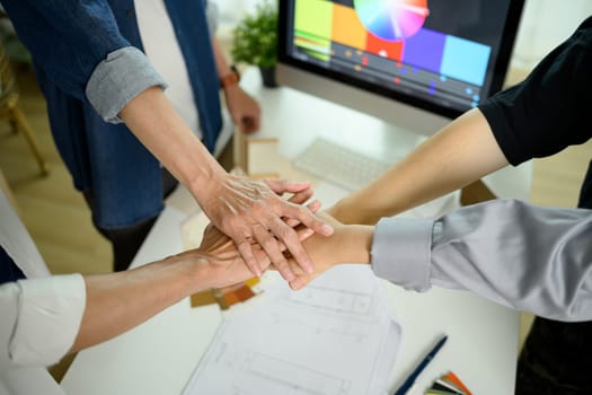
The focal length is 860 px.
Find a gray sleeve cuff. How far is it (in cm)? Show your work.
Position in the image: (121, 81)
Edge pixels: (93, 106), (147, 58)
Apparent size = √((147 - 93)² + (106 - 58)²) = 72 px
Actual size ≈ 13.1 cm
Depth = focal length · actual size / apparent size = 860 · 13.1 / 72 = 156.5 cm
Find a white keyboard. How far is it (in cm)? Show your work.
Position in the image: (339, 164)
Edge pixels: (298, 156), (383, 172)
Apparent size = √((383 - 298)² + (172 - 156)²) = 86 px
Actual size ≈ 19.8 cm
Depth = focal length · actual size / apparent size = 860 · 19.8 / 86 = 198.0 cm
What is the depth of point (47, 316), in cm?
129.7
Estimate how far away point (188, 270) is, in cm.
156.3
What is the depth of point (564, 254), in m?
1.385
